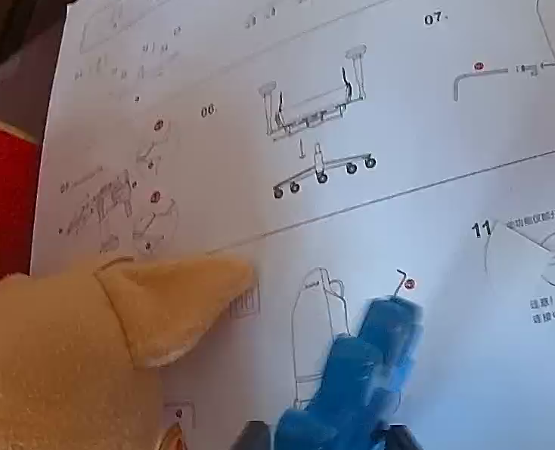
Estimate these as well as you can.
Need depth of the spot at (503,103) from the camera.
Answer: 217 mm, roughly.
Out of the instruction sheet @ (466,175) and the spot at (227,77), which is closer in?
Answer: The instruction sheet @ (466,175) is closer.
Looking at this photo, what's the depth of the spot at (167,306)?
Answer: The camera is 248 mm from the spot at (167,306).
